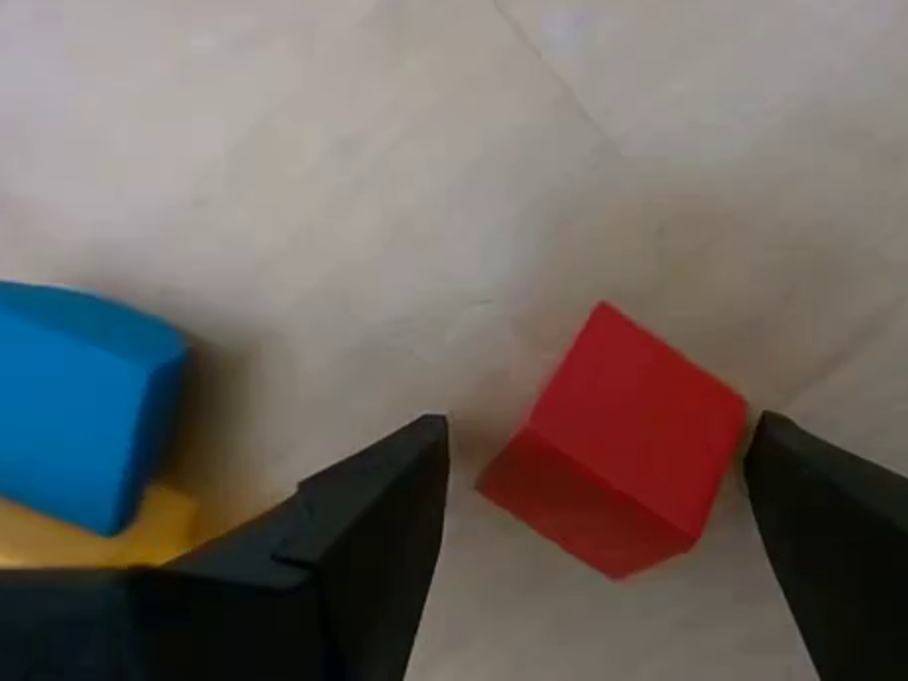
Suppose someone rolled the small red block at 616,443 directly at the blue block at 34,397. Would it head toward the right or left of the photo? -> left
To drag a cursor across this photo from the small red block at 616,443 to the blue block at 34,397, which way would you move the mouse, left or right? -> left
